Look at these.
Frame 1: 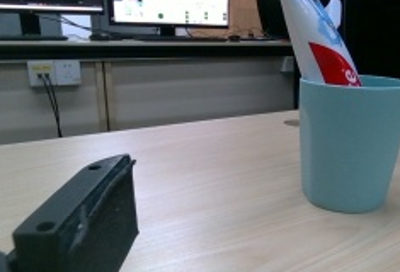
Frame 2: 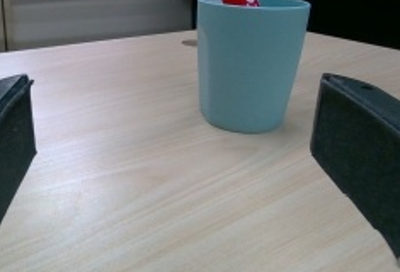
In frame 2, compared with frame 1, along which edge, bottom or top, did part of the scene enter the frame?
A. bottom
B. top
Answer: A. bottom
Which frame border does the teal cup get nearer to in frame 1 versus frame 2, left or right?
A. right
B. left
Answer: A. right
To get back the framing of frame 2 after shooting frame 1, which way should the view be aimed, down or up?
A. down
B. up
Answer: A. down
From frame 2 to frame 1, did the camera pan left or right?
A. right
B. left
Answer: B. left
